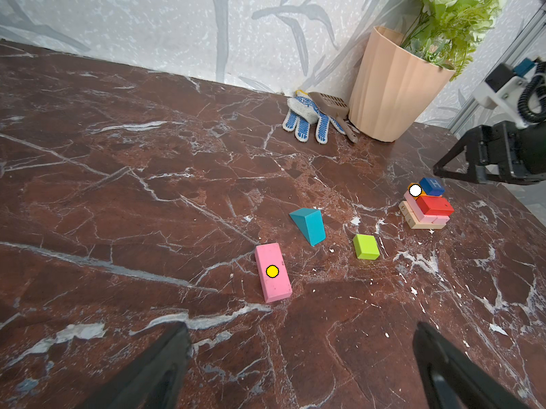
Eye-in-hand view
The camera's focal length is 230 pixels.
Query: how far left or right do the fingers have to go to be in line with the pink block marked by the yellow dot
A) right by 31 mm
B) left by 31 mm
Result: B
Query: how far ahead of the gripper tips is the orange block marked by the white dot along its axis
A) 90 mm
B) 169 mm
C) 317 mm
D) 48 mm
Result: C
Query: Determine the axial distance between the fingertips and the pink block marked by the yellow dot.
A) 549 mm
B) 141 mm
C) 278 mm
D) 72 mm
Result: B
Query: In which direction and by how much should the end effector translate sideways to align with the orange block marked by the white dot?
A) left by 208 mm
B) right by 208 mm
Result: B
